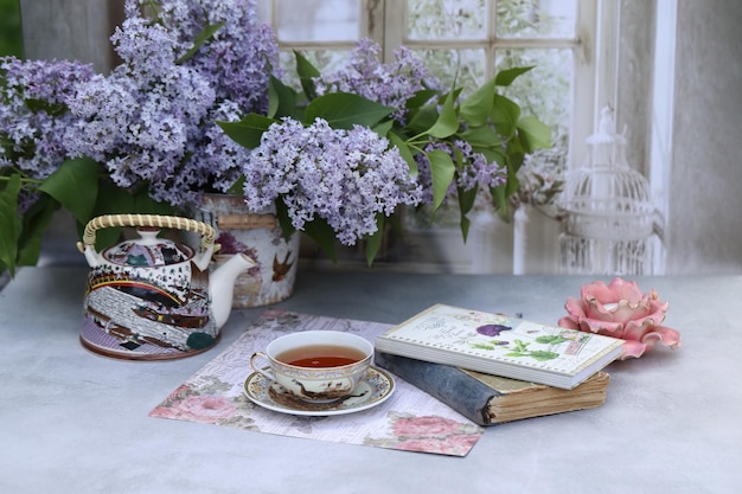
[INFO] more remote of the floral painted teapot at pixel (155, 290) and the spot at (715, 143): The spot at (715, 143).
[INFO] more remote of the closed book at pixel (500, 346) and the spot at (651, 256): The spot at (651, 256).
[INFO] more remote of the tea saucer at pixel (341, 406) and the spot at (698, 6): The spot at (698, 6).
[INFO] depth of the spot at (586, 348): 140.0 centimetres.
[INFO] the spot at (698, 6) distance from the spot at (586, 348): 62.3 centimetres.
